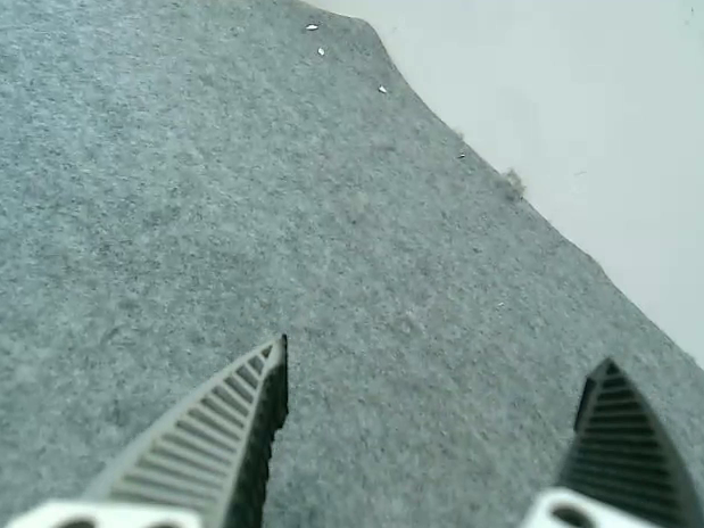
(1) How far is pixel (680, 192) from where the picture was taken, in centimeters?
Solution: 41.1
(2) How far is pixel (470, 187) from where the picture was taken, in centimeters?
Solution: 37.6
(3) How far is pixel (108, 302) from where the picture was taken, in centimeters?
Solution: 20.5
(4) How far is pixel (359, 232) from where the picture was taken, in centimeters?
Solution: 29.2
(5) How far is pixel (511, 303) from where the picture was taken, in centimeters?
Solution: 31.3
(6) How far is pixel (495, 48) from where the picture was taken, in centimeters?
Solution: 46.0
